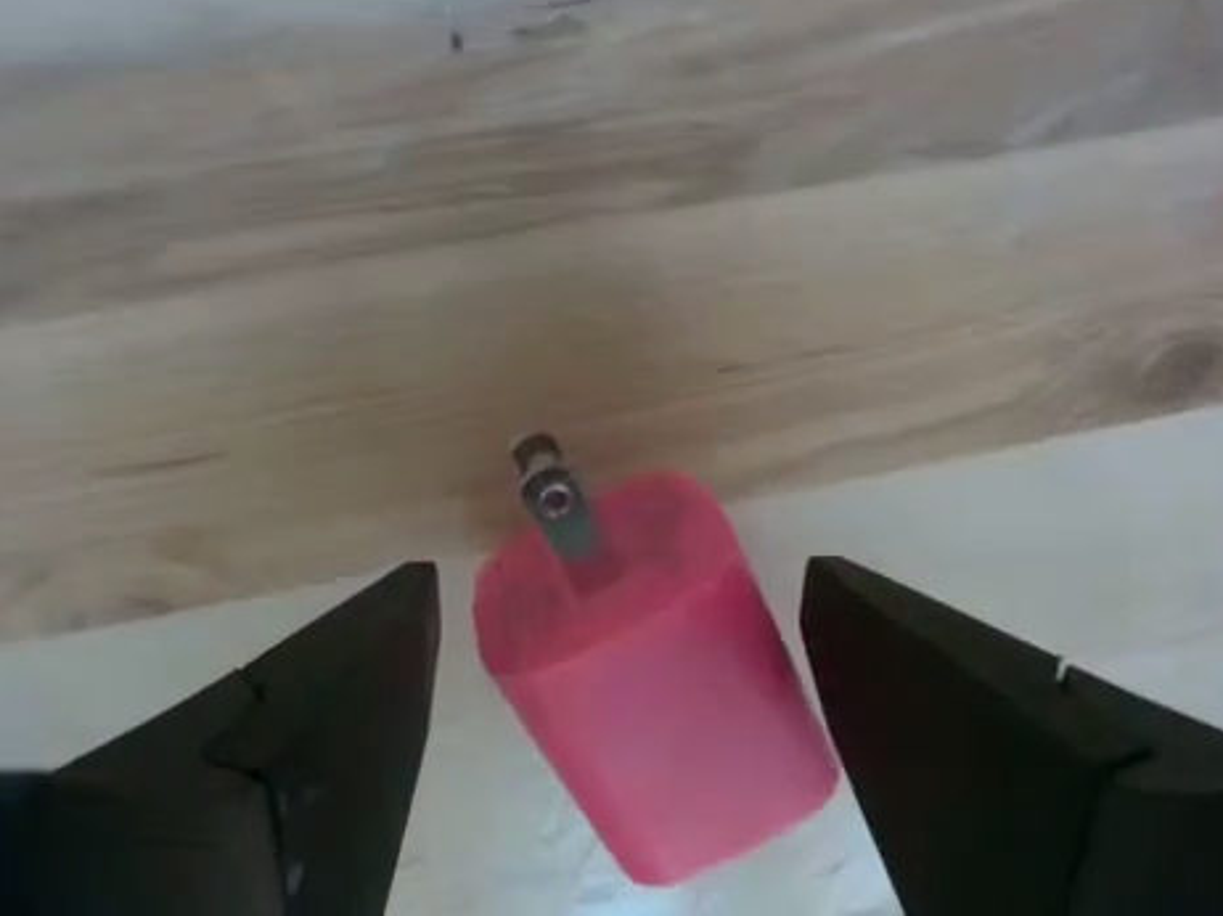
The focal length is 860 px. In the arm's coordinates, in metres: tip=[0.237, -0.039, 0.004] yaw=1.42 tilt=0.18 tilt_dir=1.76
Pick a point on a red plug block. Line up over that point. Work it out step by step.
Red plug block: pixel (634, 652)
Going straight down, the gripper lands at: (633, 596)
Offset right in the image ≈ -0.003 m
Offset up in the image ≈ 0.001 m
Image right, in the arm's axes = (cos(yaw), sin(yaw)) = (cos(1.42), sin(1.42)) = (0.150, 0.989)
Image up, in the arm's axes = (-sin(yaw), cos(yaw)) = (-0.989, 0.150)
Move = offset right × image right + offset up × image up = -0.003 × (0.150, 0.989) + 0.001 × (-0.989, 0.150) = (-0.001, -0.003) m
Goal = tip + move = (0.237, -0.039) + (-0.001, -0.003) = (0.236, -0.042) m
Distance to move = √((-0.001)² + (-0.003)²) = 0.003 m
Lined up to begin with (within 0.02 m)? 0.003 < 0.02, so yes
